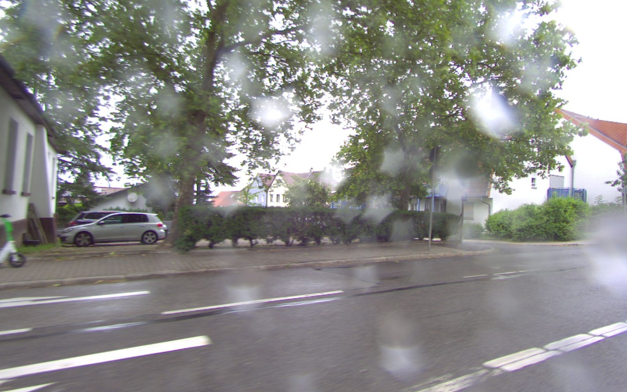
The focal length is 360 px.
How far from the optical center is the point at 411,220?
1505cm

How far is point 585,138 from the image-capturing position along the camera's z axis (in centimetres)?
3344

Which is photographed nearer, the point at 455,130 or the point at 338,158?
the point at 455,130

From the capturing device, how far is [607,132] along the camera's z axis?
33.4 metres

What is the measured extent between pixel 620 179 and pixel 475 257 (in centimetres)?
2442

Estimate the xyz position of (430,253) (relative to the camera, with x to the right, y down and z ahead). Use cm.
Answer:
(391, 185, 1206)

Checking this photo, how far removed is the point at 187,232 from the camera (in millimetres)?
10381

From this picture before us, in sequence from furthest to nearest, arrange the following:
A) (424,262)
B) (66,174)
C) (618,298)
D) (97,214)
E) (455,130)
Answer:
1. (66,174)
2. (97,214)
3. (455,130)
4. (424,262)
5. (618,298)

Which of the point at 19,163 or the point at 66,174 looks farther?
the point at 66,174

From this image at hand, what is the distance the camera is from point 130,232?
15.8m

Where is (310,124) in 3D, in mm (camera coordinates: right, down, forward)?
(-160, -3002, 15783)

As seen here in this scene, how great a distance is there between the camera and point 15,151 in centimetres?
1327

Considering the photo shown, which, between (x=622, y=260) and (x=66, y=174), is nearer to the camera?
(x=622, y=260)

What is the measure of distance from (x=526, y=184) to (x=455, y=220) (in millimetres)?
19627

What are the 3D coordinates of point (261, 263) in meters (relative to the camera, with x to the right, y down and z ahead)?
(-1.31, 1.63, 8.99)

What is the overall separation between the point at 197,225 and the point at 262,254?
2.13m

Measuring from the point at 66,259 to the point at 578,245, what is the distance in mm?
18684

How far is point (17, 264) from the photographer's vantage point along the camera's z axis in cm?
779

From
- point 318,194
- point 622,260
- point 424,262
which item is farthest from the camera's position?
point 318,194

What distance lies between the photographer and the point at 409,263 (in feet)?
31.1

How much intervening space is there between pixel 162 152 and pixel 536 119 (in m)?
14.4

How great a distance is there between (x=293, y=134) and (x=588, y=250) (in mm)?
11795

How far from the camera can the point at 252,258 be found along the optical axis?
9444 millimetres
